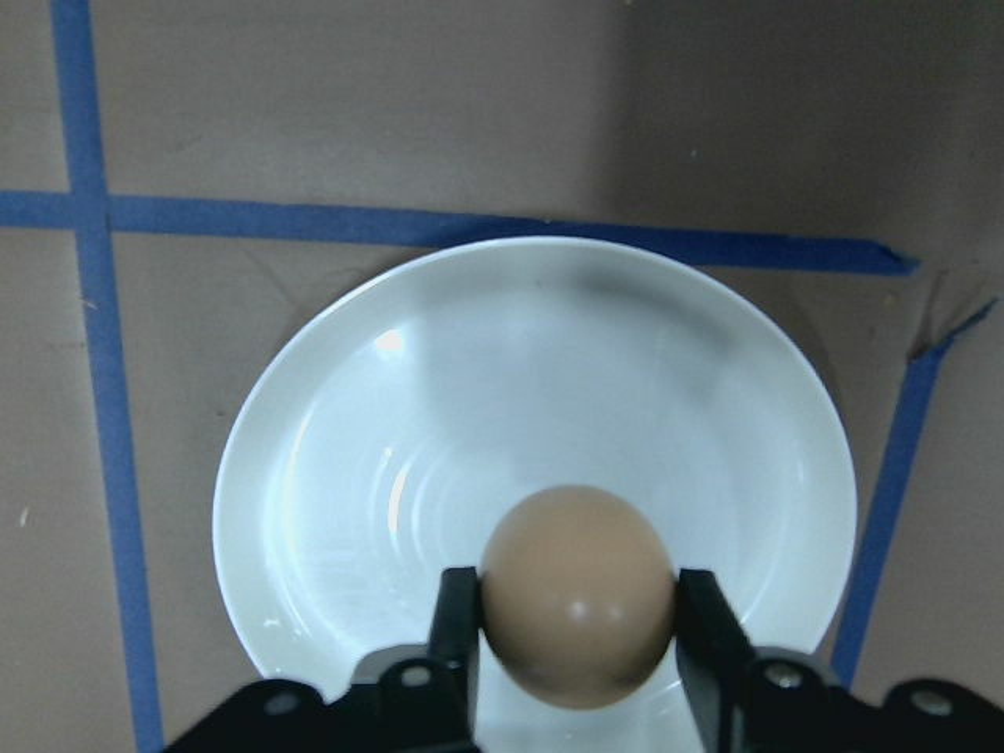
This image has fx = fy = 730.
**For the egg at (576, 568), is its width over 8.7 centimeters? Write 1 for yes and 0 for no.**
0

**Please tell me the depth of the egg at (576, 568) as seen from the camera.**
Somewhere near 0.134 meters.

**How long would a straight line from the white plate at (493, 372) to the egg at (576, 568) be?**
Around 0.076 meters, point to point.

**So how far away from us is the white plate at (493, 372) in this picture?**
It's 0.199 meters away.

